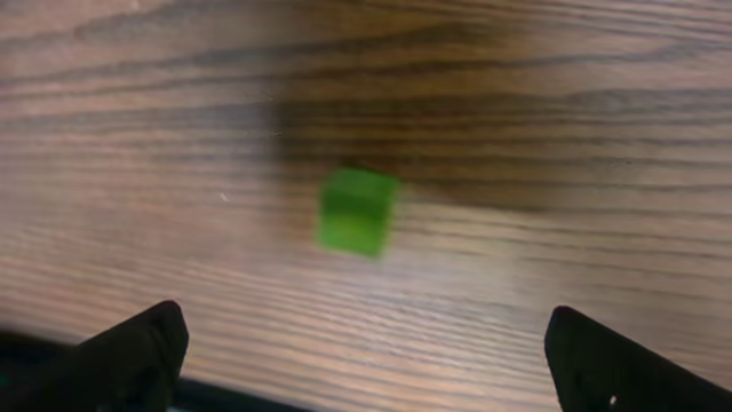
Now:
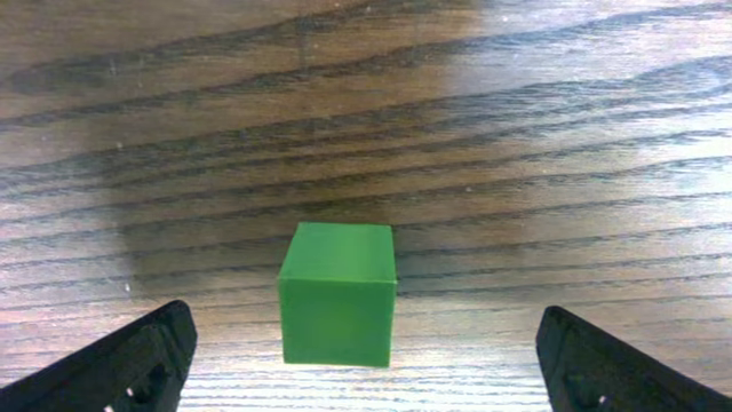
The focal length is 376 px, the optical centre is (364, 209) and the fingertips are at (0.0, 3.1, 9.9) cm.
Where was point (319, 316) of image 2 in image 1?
[341, 216]
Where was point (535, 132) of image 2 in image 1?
[500, 125]
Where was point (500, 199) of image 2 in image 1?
[472, 170]
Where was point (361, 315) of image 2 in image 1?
[365, 217]
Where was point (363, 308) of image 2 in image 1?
[366, 213]
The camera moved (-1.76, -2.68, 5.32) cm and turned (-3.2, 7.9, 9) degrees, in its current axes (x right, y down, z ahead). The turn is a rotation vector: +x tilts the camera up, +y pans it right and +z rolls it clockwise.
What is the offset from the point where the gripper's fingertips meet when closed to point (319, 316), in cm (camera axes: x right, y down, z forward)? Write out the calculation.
Same point in image 1: (341, 216)
Lens distortion: small
Without the rotation = (341, 216) rotated by (3.2, -7.9, -9) degrees = (288, 203)
Shift in y = 203 - 316 = -113 px
Pixels from centre = 203 - 209 = -6 px
Depth = (focal length · move down - pixels from centre · move ahead) / shift = (376 · (-2.68) - (-6) · 5.32) / (-113) = (-1007.68 - (-31.92)) / (-113) = -975.76 / (-113) = 8.6 cm
Right of the camera = (x - centre x) · depth / focal length = (319 - 364) · 8.6 / 376 = -1.0 cm
Down from the camera = (y - centre y) · depth / focal length = (316 - 209) · 8.6 / 376 = 2.4 cm
Offset = (right, down, depth) - fingertips = (-1.0, 2.4, 8.6) - (0.0, 3.1, 9.9) = (-1.0, -0.7, -1.3) cm
Would closing now pinch that exact spot? maybe
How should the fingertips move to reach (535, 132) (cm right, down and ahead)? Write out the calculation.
Same point in image 1: (500, 125)
Lens distortion: small
Without the rotation = (500, 125) rotated by (3.2, -7.9, -9) degrees = (430, 90)
Shift in x = 430 - 535 = -105 px
Pixels from centre = 430 - 364 = 66 px
Depth = (focal length · move right - pixels from centre · move ahead) / shift = (376 · (-1.76) - 66 · 5.32) / (-105) = (-661.76 - 351.12) / (-105) = -1012.88 / (-105) = 9.6 cm
Right of the camera = (x - centre x) · depth / focal length = (535 - 364) · 9.6 / 376 = 4.4 cm
Down from the camera = (y - centre y) · depth / focal length = (132 - 209) · 9.6 / 376 = -2.0 cm
Offset = (right, down, depth) - fingertips = (4.4, -2.0, 9.6) - (0.0, 3.1, 9.9) = (4.4, -5.1, -0.3) cm
Would closing now pinch that exact spot? no
